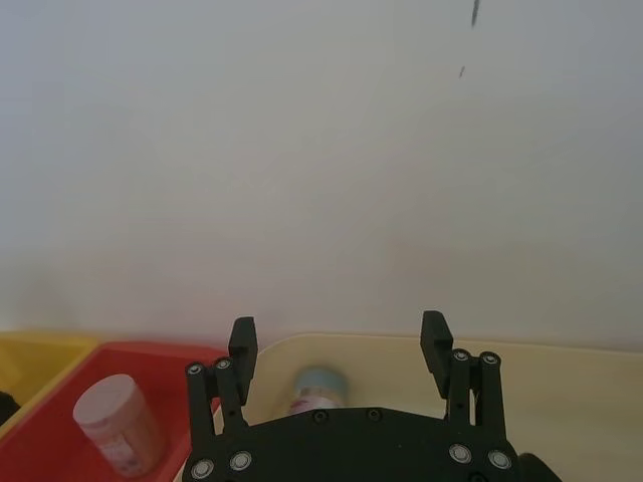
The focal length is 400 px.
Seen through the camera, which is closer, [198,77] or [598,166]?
[598,166]

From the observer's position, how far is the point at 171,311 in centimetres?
41.6

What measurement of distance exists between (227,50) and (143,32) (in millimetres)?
64

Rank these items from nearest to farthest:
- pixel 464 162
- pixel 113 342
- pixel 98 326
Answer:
pixel 464 162 → pixel 113 342 → pixel 98 326

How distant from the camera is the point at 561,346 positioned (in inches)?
11.44

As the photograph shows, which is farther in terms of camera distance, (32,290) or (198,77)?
(32,290)

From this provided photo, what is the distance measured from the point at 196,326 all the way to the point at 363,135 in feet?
0.897

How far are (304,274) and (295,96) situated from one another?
0.487 feet

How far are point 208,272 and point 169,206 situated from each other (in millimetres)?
72

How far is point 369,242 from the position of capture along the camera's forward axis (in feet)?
1.018

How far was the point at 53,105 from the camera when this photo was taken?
322 mm

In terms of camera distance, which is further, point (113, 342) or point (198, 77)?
point (113, 342)

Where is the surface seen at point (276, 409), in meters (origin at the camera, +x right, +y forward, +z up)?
(-0.044, 0.371, -0.159)

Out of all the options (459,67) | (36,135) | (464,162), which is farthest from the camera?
(36,135)

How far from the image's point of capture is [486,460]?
95 mm

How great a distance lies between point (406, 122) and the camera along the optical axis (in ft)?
0.839

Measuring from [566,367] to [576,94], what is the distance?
19.5 centimetres

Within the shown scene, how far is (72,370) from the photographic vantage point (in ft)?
1.286

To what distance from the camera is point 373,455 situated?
0.098 metres

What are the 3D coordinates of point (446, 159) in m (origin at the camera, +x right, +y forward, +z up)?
(0.082, 0.261, 0.054)

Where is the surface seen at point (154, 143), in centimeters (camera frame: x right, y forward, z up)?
(-13.5, 31.5, 7.8)

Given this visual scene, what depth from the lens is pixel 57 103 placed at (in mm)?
320

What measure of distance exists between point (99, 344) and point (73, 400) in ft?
0.197
